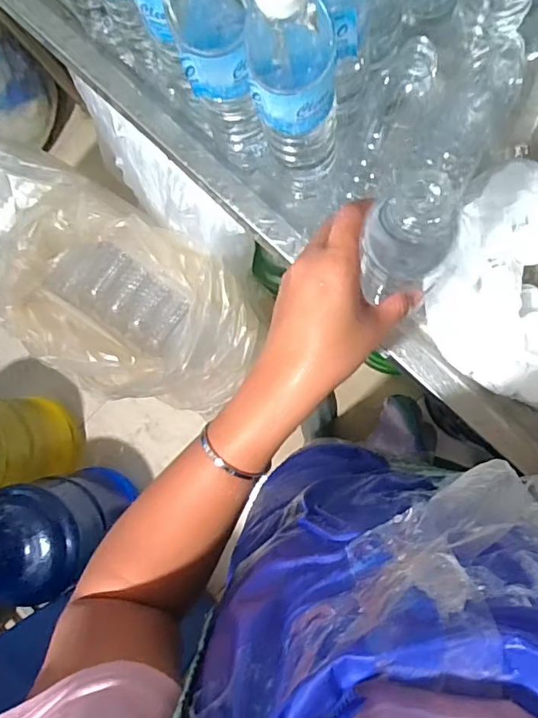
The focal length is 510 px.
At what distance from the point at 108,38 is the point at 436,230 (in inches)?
15.36

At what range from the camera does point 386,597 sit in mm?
200

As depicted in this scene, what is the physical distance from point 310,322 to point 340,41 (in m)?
0.214

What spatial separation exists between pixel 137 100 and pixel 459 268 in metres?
0.357

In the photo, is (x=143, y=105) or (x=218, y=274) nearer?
(x=143, y=105)

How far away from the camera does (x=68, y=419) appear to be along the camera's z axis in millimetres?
1410

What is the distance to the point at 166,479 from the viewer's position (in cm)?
34.4

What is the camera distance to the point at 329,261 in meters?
0.314

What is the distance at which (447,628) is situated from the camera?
0.567 ft

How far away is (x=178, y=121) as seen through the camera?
21.16 inches

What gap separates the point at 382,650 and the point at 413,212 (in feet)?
1.160

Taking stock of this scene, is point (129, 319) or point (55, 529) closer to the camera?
point (55, 529)

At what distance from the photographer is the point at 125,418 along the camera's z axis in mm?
1431

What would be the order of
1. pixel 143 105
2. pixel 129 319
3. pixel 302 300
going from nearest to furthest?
pixel 302 300
pixel 143 105
pixel 129 319

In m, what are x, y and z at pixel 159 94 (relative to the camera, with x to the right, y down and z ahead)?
(-0.105, -0.257, 0.541)

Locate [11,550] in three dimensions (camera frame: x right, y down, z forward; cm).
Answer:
(-50.6, 38.1, 101.1)

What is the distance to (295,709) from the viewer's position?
0.566ft

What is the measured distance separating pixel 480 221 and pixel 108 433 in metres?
1.242

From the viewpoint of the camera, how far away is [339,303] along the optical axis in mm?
318

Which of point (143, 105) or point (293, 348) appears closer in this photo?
point (293, 348)

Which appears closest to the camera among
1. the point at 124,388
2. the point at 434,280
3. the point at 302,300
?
the point at 302,300

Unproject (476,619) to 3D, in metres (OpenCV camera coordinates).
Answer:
(0.076, 0.095, 0.173)

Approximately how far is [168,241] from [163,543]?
0.680m
